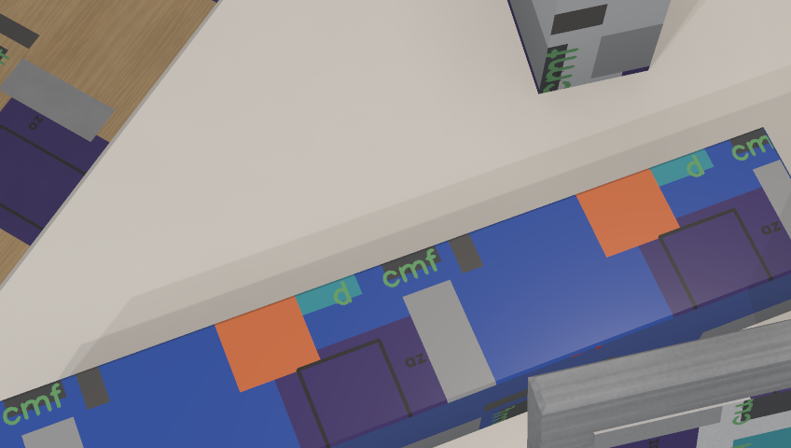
Question: From the camera, how far is point (389,158)?
Answer: Roughly 50 cm from the viewpoint.

Question: Give me the range from the camera to point (400,263).
Answer: Its depth is about 44 cm.

Question: Compute the depth of point (686,122) in camera coordinates.
Answer: 50 cm, roughly.

Question: Depth reading at point (467,271)?
Answer: About 44 cm from the camera.

Question: what depth is point (170,434) at
Answer: Point (170,434) sits about 42 cm away.

